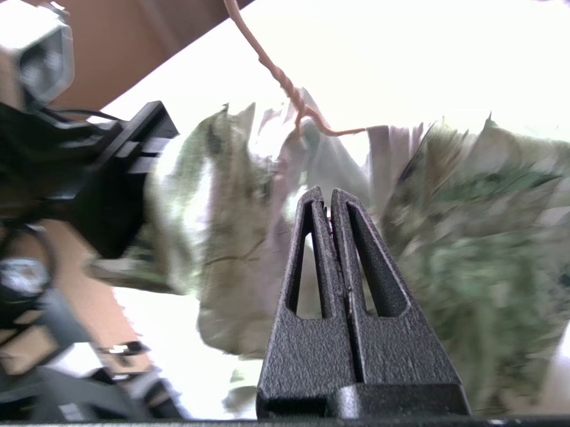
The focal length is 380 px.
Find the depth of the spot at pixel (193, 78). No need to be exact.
31 in
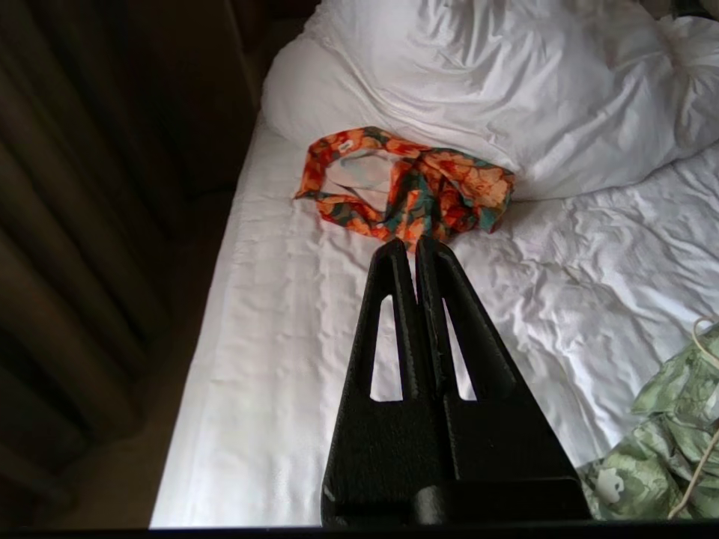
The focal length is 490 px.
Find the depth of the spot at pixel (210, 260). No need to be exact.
73 in
